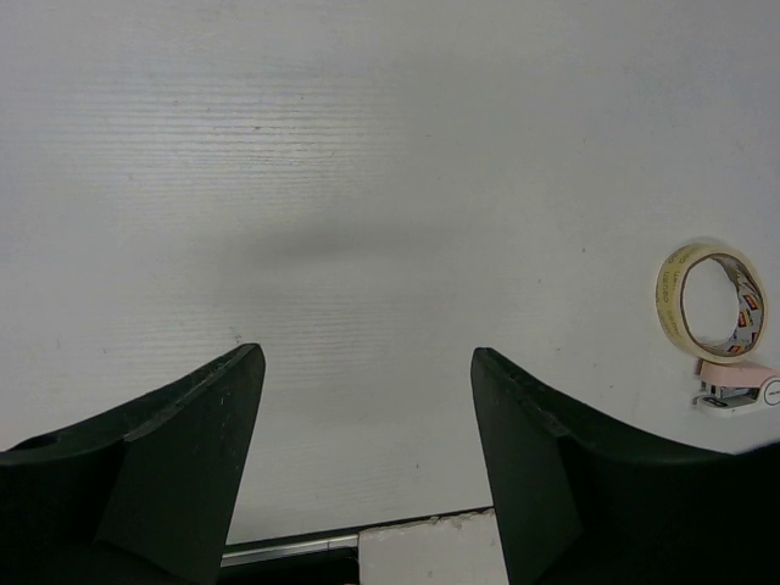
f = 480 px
[request] from the fingertips, is the small stapler at (x=746, y=386) under 0.5 m away
Answer yes or no.
[reply] yes
[request] from the fingertips, is the tape roll at (x=733, y=350) under 0.19 m away
Answer yes or no.
[reply] no
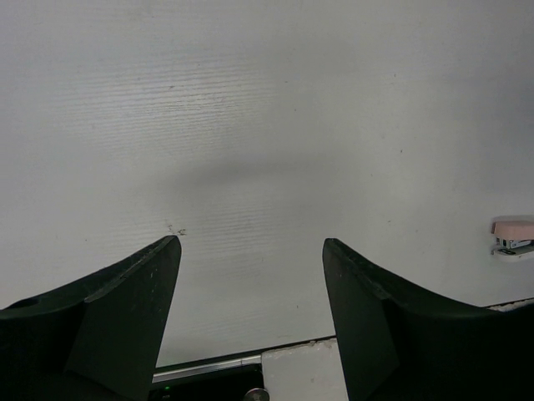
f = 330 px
[request] from the fingertips, is the small stapler at (x=514, y=236) under 0.6 m away
Answer yes or no.
[reply] yes
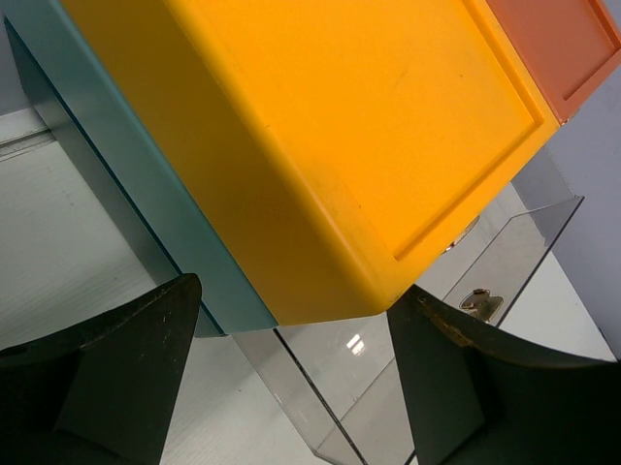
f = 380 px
[request] from the fingertips, is the yellow block at (x=340, y=135) under 0.13 m away
Answer yes or no.
[reply] yes
